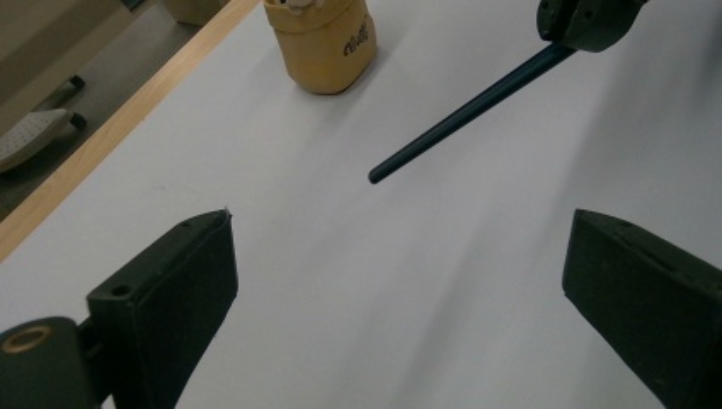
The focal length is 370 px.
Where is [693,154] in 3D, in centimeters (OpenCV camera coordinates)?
(18.5, -2.8, 20.5)

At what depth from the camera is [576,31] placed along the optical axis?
0.425 feet

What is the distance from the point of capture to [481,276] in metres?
0.203

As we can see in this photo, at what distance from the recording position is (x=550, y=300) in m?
0.187

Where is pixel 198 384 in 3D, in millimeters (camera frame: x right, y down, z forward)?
(-96, 106, 216)

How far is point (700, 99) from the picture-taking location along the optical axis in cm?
22.0

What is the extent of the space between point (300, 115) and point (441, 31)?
0.142m

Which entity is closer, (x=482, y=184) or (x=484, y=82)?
(x=482, y=184)

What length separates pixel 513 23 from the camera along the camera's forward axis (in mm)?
299

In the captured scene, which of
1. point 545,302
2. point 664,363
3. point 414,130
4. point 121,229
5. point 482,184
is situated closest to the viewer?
point 664,363

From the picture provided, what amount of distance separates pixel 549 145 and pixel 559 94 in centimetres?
4.5

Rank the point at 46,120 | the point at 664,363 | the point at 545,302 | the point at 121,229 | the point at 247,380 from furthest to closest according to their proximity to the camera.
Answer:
the point at 46,120 > the point at 121,229 > the point at 247,380 > the point at 545,302 > the point at 664,363

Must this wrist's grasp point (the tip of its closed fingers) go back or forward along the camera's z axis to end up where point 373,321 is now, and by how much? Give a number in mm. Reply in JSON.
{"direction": "forward", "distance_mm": 93}

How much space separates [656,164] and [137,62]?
2.106 m

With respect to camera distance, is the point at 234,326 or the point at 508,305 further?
the point at 234,326

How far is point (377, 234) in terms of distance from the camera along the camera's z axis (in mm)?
235

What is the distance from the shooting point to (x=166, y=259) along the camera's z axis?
2.72 inches

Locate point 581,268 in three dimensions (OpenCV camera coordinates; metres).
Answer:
(0.054, 0.016, 0.090)

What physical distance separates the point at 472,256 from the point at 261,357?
135mm

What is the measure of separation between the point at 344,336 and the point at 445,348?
55 millimetres

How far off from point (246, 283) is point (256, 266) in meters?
0.013

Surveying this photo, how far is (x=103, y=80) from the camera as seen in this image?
5.806ft

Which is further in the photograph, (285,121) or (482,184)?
(285,121)

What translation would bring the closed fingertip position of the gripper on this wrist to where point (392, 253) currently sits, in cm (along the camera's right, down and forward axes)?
(0.9, 2.2, 11.2)

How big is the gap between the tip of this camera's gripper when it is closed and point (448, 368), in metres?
0.108

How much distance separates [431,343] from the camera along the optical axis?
19.3 cm

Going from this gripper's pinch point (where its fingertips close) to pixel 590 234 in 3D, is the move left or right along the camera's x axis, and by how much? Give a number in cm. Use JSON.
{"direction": "right", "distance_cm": 4.4}
